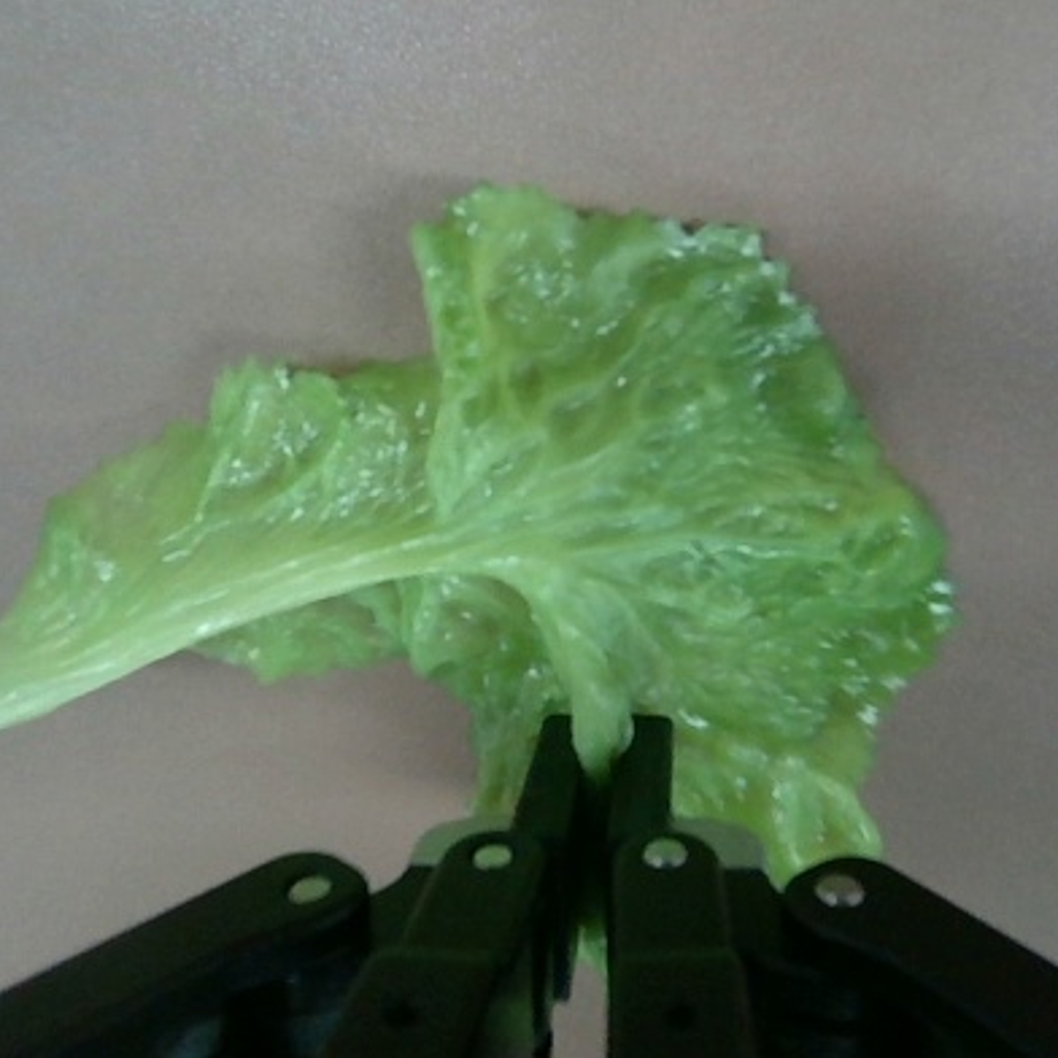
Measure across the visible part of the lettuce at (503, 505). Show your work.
Physical span ≈ 13.4 cm
Endpoints: (151, 443), (946, 584)
Apparent span = √((946 − 151)² + (584 − 443)²) = 807 px
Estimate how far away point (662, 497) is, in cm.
15.4
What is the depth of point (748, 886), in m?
0.12
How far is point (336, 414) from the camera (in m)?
0.16
